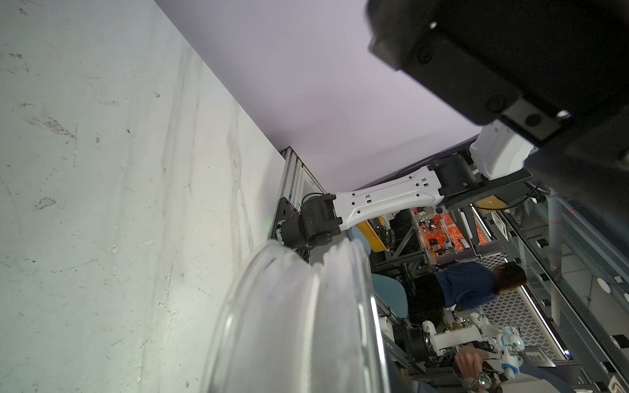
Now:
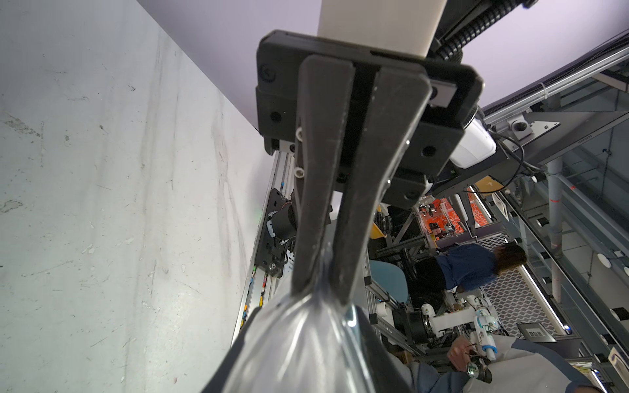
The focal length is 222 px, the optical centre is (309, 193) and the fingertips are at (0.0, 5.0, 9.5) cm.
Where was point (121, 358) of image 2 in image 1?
[138, 358]
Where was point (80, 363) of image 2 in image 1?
[101, 362]
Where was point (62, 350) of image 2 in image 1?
[85, 347]
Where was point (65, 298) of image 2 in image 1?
[90, 296]
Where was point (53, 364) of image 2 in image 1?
[76, 361]
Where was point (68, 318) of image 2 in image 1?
[91, 315]
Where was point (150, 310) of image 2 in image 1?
[166, 312]
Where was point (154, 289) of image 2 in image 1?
[170, 291]
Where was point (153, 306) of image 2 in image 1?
[169, 308]
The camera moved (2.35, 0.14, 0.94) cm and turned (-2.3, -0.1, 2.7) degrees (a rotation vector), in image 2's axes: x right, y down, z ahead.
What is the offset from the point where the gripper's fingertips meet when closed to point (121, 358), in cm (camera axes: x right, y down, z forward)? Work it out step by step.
Same point in image 1: (138, 358)
Lens distortion: small
Without the rotation = (138, 358) rotated by (2.3, 0.1, -2.7) degrees = (151, 352)
Disparity in x = 151 - 121 = 30 px
Pixels from centre = 151 - 309 = -158 px
Depth = (focal length * move right - pixels from centre * move ahead) / disparity = (222 * 2.35 - (-158) * 0.94) / 30 = (521.7 - (-148.52)) / 30 = 670.22 / 30 = 22.3 cm
Right of the camera ≈ -18.9 cm
Down from the camera ≈ 15.5 cm
From the fingertips = (right, down, depth) - fingertips = (-18.9, 15.5, 22.3) - (0.0, 5.0, 9.5) = (-18.9, 10.5, 12.8) cm
Between the fingers? no
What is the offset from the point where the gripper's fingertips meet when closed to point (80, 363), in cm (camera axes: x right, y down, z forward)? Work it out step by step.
Same point in image 1: (101, 362)
Lens distortion: small
Without the rotation = (101, 362) rotated by (2.3, 0.1, -2.7) degrees = (116, 357)
Disparity in x = 116 - 80 = 36 px
Pixels from centre = 116 - 309 = -193 px
Depth = (focal length * move right - pixels from centre * move ahead) / disparity = (222 * 2.35 - (-193) * 0.94) / 36 = (521.7 - (-181.42)) / 36 = 703.12 / 36 = 19.5 cm
Right of the camera ≈ -20.2 cm
Down from the camera ≈ 14.1 cm
From the fingertips = (right, down, depth) - fingertips = (-20.2, 14.1, 19.5) - (0.0, 5.0, 9.5) = (-20.2, 9.1, 10.0) cm
Between the fingers? no
